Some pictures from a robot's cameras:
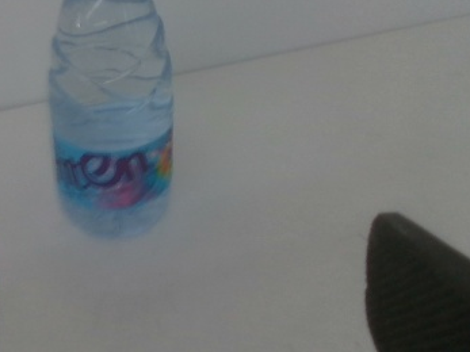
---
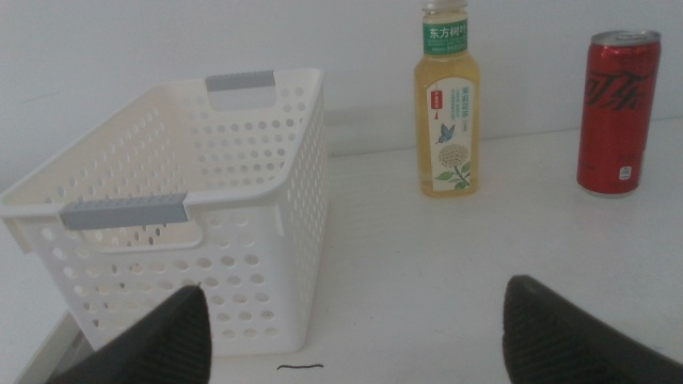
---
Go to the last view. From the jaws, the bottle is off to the right as seen in the photo.
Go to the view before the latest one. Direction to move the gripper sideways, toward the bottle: left.
